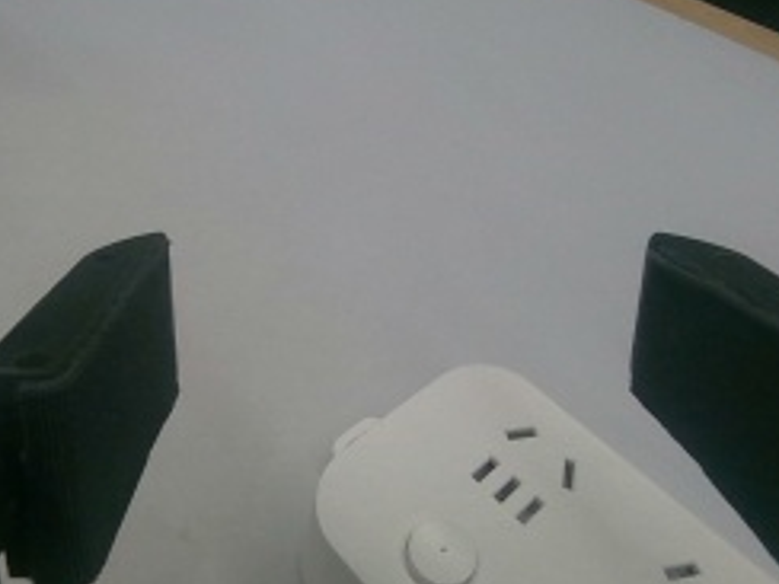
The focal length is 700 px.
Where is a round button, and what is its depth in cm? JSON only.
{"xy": [438, 547], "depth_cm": 14.1}
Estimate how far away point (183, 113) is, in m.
0.309
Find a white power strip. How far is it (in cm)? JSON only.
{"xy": [486, 515], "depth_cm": 14.8}
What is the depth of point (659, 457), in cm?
20.0
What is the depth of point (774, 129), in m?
0.352
